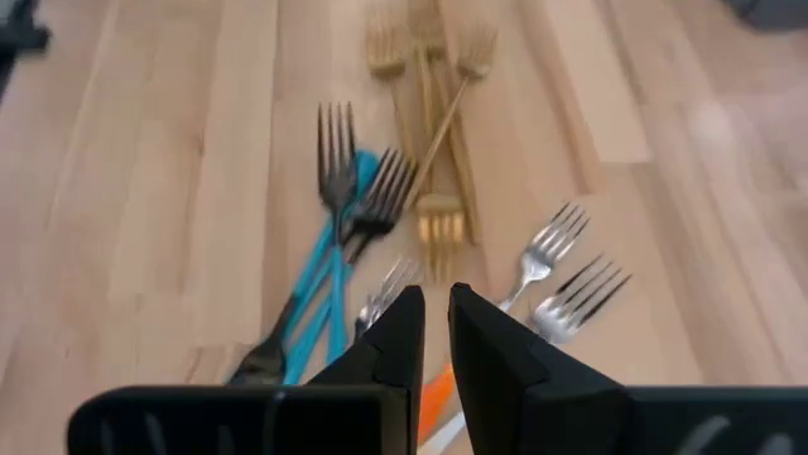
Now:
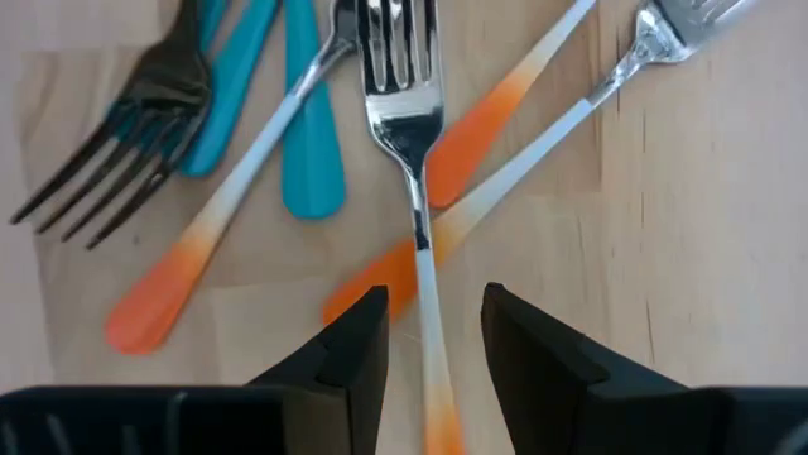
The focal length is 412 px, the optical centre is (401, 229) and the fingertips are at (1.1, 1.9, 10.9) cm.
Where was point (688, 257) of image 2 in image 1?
out of view
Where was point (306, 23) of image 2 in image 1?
[340, 327]
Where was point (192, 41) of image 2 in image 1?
[276, 343]
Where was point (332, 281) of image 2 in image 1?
out of view
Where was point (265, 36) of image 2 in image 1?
[318, 334]
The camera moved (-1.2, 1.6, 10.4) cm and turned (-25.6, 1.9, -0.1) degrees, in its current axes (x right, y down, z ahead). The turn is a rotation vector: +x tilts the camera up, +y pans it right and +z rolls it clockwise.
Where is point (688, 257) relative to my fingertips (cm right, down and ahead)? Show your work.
In image 1: out of view, so can't triangulate
Depth by eye ≈ 14.0 cm
Right of the camera ≈ 9.9 cm
Down from the camera ≈ 1.0 cm
From the fingertips = (right, down, depth) - fingertips = (9.9, 1.0, 14.0) - (1.1, 1.9, 10.9) = (8.8, -0.9, 3.1) cm
Would closing now pinch that exact spot? no
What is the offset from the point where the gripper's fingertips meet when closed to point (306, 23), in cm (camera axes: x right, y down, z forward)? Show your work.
In image 1: (340, 327)
Lens distortion: small
Without the rotation = (340, 327) rotated by (25.6, -1.9, 0.1) degrees = (326, 140)
Shift in y = 140 - 23 = 117 px
Pixels from centre = 140 - 229 = -89 px
Depth = (focal length · move down - pixels from centre · move ahead) / shift = (412 · 1.6 - (-89) · 10.4) / 117 = (659.2 - (-925.6)) / 117 = 1584.8 / 117 = 13.5 cm
Right of the camera = (x - centre x) · depth / focal length = (306 - 401) · 13.5 / 412 = -3.1 cm
Down from the camera = (y - centre y) · depth / focal length = (23 - 229) · 13.5 / 412 = -6.8 cm
From the fingertips = (right, down, depth) - fingertips = (-3.1, -6.8, 13.5) - (1.1, 1.9, 10.9) = (-4.2, -8.7, 2.6) cm
Would closing now pinch that exact spot? no
